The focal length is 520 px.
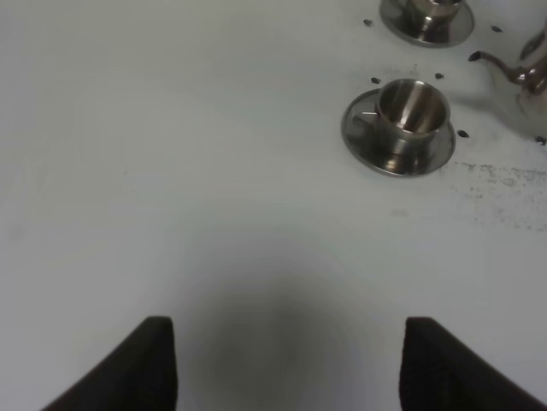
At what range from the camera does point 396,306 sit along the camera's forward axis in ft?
1.214

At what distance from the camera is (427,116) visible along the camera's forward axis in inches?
16.26

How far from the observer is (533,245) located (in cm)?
40.8

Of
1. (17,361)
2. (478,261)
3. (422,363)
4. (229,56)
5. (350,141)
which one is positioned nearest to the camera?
(422,363)

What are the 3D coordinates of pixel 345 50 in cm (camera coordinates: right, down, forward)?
(6.5, -15.4, 50.5)

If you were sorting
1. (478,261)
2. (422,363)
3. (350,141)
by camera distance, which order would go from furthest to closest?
(350,141), (478,261), (422,363)

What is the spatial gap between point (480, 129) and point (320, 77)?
152mm

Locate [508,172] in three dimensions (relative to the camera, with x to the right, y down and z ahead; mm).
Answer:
(195, -31, 444)

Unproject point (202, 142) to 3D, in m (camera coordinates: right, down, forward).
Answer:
(-0.063, -0.055, 0.429)

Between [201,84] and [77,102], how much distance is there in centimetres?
10.5

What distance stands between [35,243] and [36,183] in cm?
5.2

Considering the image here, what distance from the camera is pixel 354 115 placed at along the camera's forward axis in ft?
1.450

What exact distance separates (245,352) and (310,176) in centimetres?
15.2

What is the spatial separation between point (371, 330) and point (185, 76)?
271mm

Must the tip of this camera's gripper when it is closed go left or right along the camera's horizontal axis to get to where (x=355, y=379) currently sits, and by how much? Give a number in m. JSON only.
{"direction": "right", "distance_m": 0.047}

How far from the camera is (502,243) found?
406mm

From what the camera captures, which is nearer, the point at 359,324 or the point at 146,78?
the point at 359,324

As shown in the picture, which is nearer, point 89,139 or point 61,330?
point 61,330

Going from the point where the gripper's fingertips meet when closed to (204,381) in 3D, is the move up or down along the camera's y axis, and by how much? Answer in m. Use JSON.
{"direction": "down", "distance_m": 0.079}

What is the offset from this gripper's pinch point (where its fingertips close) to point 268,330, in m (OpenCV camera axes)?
(-0.010, 0.053, 0.228)

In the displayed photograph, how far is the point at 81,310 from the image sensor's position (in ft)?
1.136

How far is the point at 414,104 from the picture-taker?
41.7 cm

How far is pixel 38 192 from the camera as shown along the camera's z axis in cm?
39.0

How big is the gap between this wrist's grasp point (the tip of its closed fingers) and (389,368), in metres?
0.245

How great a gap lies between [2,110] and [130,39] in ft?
0.426

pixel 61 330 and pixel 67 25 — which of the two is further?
pixel 67 25

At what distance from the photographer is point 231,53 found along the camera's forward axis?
1.599 ft
